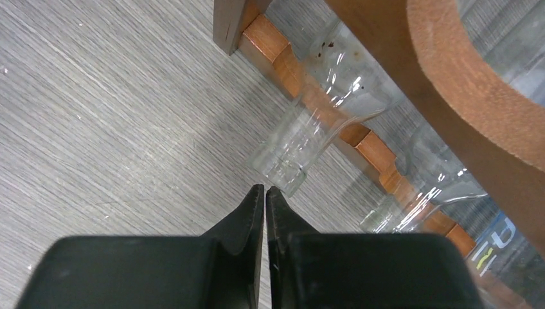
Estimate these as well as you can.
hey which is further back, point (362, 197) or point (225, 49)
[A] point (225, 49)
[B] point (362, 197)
[B] point (362, 197)
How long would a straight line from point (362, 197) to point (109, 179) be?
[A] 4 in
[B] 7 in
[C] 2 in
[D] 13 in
[B] 7 in
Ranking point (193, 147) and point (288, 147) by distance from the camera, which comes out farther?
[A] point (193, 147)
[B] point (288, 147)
[A] point (193, 147)
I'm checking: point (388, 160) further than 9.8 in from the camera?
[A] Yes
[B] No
[B] No
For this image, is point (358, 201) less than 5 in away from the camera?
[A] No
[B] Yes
[A] No
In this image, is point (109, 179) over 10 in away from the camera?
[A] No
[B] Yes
[A] No
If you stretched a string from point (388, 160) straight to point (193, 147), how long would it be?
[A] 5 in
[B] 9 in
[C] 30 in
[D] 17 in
[A] 5 in
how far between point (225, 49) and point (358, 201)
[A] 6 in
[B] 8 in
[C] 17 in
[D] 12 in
[A] 6 in
